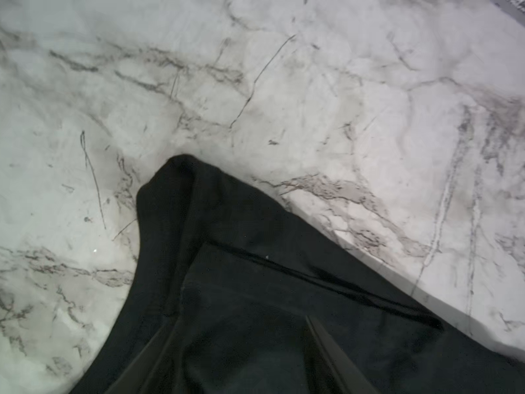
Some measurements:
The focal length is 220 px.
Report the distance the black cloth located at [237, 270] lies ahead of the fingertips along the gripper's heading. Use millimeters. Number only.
52
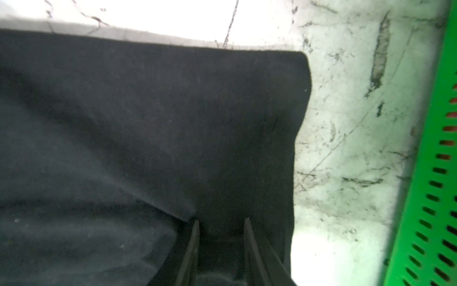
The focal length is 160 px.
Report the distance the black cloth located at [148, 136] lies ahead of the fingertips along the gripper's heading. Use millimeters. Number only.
14
